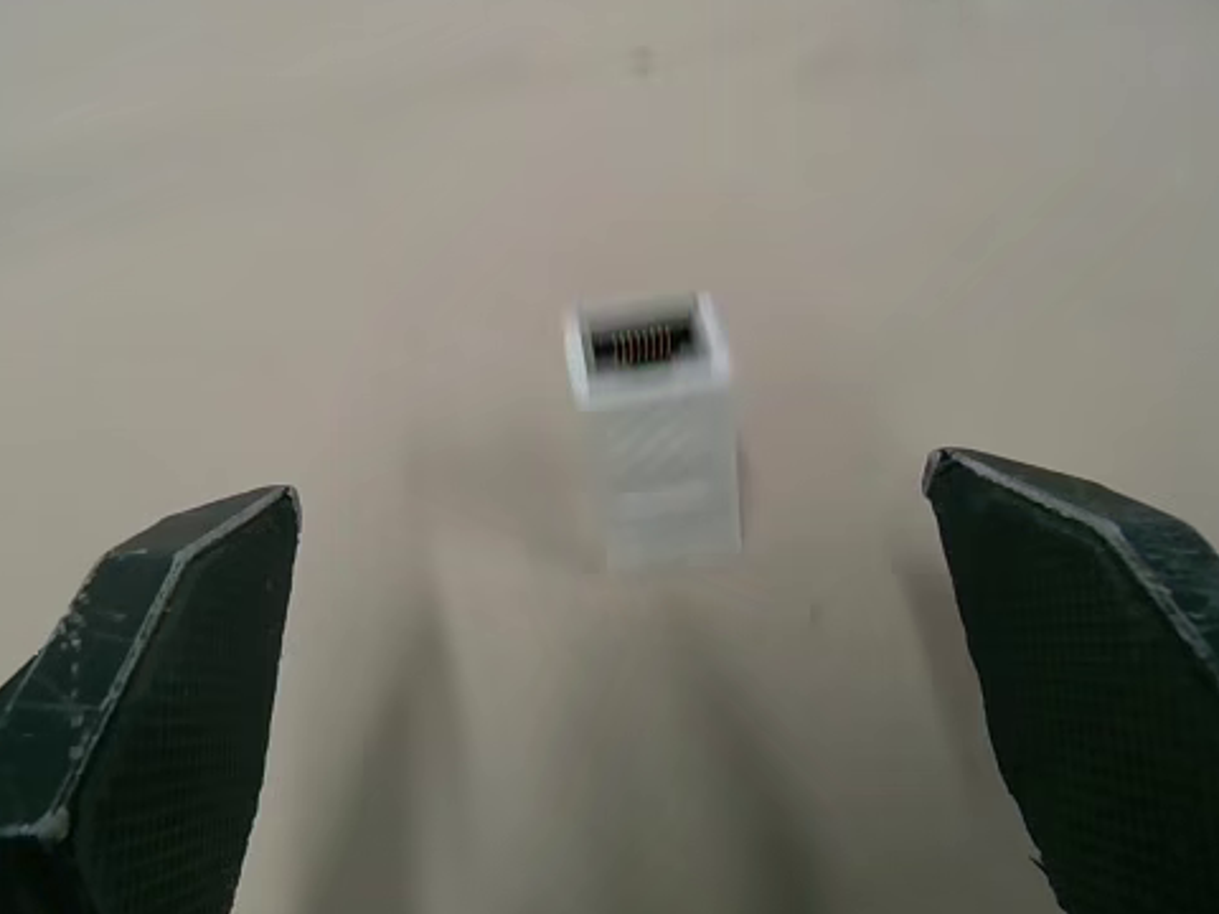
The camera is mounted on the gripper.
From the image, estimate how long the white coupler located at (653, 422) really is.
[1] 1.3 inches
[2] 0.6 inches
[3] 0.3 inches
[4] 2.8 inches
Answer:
[1] 1.3 inches
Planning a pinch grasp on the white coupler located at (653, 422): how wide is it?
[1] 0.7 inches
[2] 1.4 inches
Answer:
[1] 0.7 inches
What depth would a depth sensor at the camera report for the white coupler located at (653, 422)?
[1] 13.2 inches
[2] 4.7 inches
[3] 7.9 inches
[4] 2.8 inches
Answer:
[2] 4.7 inches
